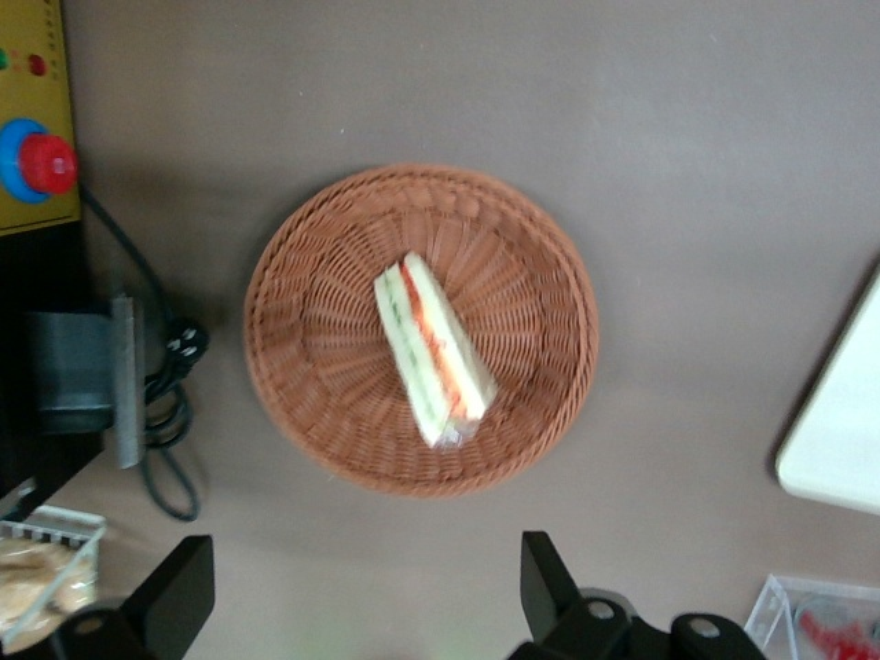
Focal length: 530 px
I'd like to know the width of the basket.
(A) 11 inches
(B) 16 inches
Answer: A
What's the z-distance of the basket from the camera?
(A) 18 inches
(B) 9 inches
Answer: A
